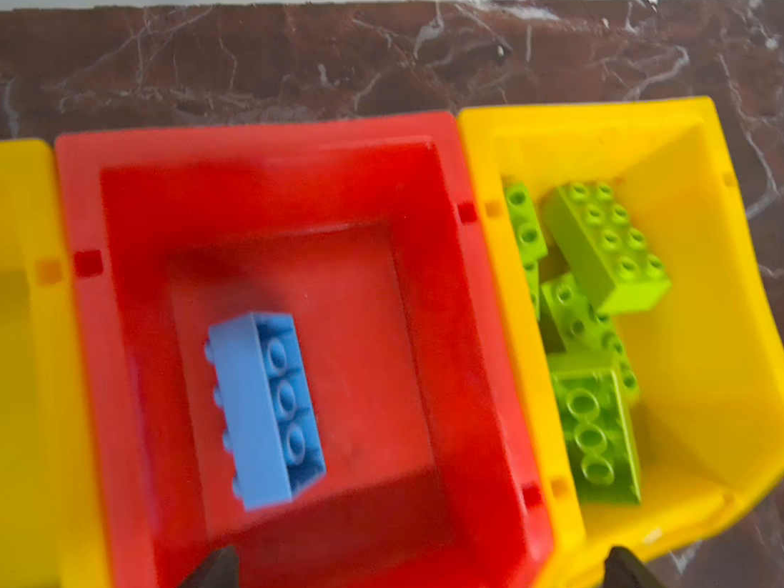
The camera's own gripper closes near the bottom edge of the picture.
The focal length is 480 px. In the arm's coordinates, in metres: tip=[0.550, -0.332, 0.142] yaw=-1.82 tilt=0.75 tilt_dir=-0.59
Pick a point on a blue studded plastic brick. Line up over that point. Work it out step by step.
Blue studded plastic brick: at (271, 438)
Where the gripper would land: (336, 493)
Offset right in the picture ≈ -0.028 m
Offset up in the picture ≈ 0.022 m
Picture right, in the arm's axes = (cos(yaw), sin(yaw)) = (cos(-1.82), sin(-1.82)) = (-0.247, -0.969)
Picture up, in the arm's axes = (-sin(yaw), cos(yaw)) = (0.969, -0.247)
Move = offset right * picture right + offset up * picture up = -0.028 * (-0.247, -0.969) + 0.022 * (0.969, -0.247) = (0.028, 0.022) m
Target = tip + move = (0.550, -0.332) + (0.028, 0.022) = (0.578, -0.310) m
Length of the move = sqrt(0.028^2 + 0.022^2) = 0.036 m
Lined up before the move (within 0.02 m)? 0.036 >= 0.02, so no
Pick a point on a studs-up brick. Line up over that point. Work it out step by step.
Studs-up brick: at (624, 277)
Where the gripper would land: (336, 493)
Offset right in the picture ≈ 0.117 m
Offset up in the picture ≈ 0.085 m
Picture right, in the arm's axes = (cos(yaw), sin(yaw)) = (cos(-1.82), sin(-1.82)) = (-0.247, -0.969)
Picture up, in the arm's axes = (-sin(yaw), cos(yaw)) = (0.969, -0.247)
Move = offset right * picture right + offset up * picture up = 0.117 * (-0.247, -0.969) + 0.085 * (0.969, -0.247) = (0.053, -0.134) m
Target = tip + move = (0.550, -0.332) + (0.053, -0.134) = (0.603, -0.466) m
Length of the move = sqrt(0.053^2 + (-0.134)^2) = 0.144 m
Lined up before the move (within 0.02 m)? 0.144 >= 0.02, so no
